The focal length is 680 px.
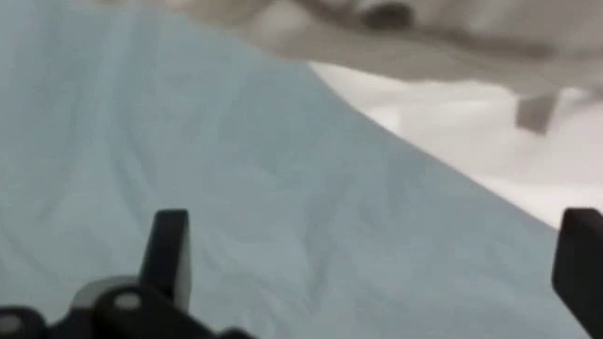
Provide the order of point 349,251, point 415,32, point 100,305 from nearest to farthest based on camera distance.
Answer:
point 100,305
point 415,32
point 349,251

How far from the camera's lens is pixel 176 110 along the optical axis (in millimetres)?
287

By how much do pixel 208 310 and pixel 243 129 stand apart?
0.713 ft

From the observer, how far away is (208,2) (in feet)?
0.728

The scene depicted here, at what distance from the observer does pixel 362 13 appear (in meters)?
0.210

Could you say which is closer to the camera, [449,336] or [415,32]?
[415,32]

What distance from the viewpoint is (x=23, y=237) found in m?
0.451

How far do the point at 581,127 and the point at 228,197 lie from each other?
16.8 centimetres

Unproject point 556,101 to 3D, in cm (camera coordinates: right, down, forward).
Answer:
(7.8, -2.1, 21.7)

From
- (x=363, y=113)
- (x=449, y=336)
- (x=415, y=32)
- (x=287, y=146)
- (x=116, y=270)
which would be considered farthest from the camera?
(x=116, y=270)

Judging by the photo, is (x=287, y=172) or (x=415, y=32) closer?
(x=415, y=32)

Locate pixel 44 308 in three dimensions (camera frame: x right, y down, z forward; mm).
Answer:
(-220, 119, 570)

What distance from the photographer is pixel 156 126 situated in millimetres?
300

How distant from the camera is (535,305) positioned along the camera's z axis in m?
0.329

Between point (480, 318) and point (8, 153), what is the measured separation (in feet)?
0.865

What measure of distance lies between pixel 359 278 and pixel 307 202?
0.068 metres

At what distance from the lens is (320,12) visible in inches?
8.40

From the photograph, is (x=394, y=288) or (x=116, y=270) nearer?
(x=394, y=288)

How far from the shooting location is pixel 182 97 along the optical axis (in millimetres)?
278

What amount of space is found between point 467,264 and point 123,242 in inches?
8.24

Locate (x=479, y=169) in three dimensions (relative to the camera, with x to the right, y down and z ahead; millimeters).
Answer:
(65, 0, 256)

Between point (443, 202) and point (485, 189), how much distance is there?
0.021 m

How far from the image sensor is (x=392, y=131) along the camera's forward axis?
24.8cm
